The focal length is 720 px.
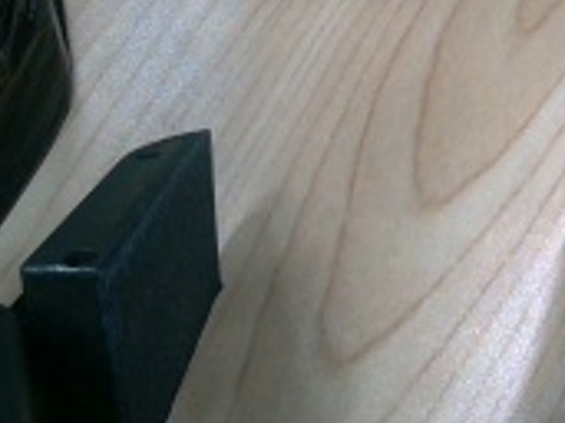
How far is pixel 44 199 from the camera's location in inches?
4.56

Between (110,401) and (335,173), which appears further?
(335,173)

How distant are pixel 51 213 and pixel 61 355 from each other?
0.049 meters

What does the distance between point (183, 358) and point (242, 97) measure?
5.2 cm

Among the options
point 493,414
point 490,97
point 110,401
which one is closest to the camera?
point 110,401

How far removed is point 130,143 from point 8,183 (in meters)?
0.019

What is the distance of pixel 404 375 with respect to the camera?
10.1 cm

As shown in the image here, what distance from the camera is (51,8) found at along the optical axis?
119mm

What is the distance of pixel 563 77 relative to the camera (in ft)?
0.390

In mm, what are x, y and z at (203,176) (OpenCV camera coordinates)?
(-10, -4, 91)

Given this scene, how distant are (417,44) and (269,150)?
33 millimetres

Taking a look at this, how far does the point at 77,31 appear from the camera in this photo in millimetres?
129

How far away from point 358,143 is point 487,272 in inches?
1.16

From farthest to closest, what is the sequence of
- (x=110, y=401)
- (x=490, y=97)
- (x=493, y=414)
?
1. (x=490, y=97)
2. (x=493, y=414)
3. (x=110, y=401)

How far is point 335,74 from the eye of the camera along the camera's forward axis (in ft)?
0.401

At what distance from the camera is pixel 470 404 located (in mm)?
99

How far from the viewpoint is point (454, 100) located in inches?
4.67

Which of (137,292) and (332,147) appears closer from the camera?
(137,292)

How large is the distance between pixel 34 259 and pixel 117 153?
0.052 meters

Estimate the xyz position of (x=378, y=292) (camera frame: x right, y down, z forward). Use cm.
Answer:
(1.5, 1.2, 10.7)

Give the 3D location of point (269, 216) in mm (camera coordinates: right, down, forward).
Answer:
(-2, 1, 113)

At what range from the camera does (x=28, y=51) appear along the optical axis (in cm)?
10.8
